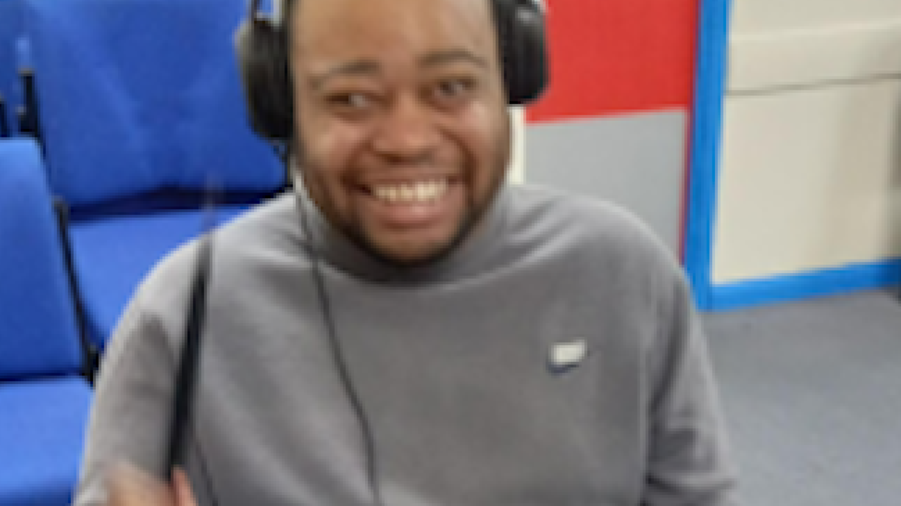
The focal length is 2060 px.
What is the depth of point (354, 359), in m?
1.659
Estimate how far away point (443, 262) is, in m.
1.682
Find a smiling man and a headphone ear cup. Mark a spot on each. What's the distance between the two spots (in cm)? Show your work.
Smiling man: pixel (415, 503), depth ≈ 165.1 cm
Headphone ear cup: pixel (265, 78), depth ≈ 162.5 cm
Difference across the image ≈ 35.5 cm
Depth difference = 165.1 − 162.5 = 2.6 cm
Straight-line distance = √(difference across the image² + depth difference²) = √(35.5² + 2.6²) = 35.6 cm
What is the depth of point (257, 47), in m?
1.618
